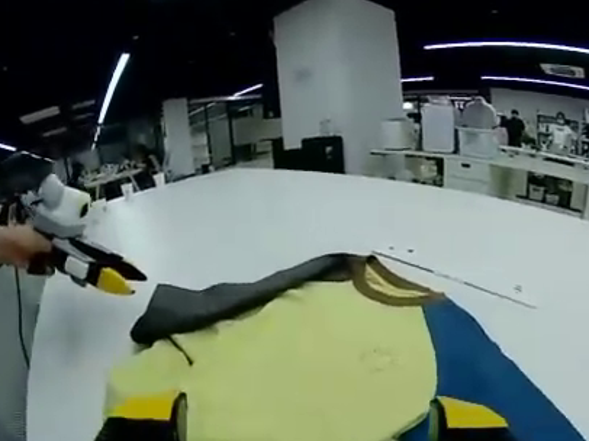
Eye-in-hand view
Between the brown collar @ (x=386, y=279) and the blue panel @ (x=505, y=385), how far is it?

The straight-line distance between the blue panel @ (x=505, y=385) and the brown collar @ (x=386, y=279) is 23 cm.

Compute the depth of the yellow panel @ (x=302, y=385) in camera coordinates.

Measured from the camera, the yellow panel @ (x=302, y=385) is 23 cm away.

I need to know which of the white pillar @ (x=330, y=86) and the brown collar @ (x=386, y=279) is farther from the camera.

Measured from the camera, the farther of the white pillar @ (x=330, y=86) and the brown collar @ (x=386, y=279) is the white pillar.

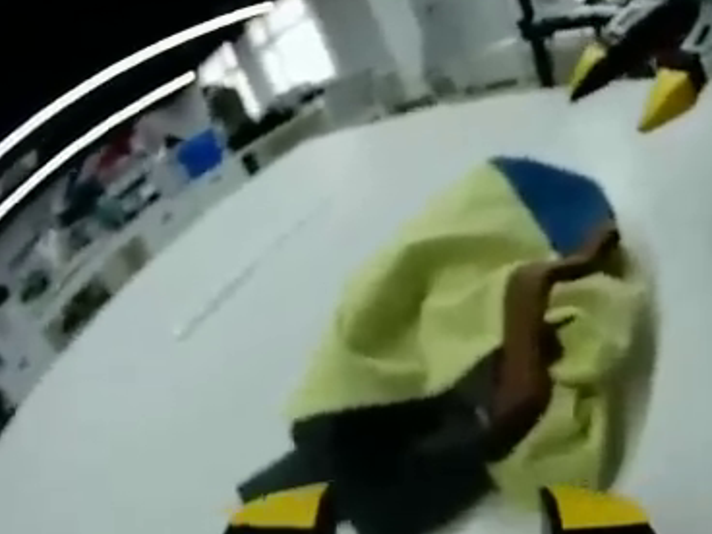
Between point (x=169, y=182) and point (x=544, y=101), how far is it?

The straight-line distance between point (x=544, y=101) and point (x=169, y=182) is 274 cm.

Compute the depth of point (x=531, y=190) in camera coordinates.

Measured from the camera, point (x=531, y=190) is 24 cm away.

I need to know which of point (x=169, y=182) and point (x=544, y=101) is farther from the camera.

Measured from the camera, the farther of point (x=169, y=182) and point (x=544, y=101) is point (x=169, y=182).

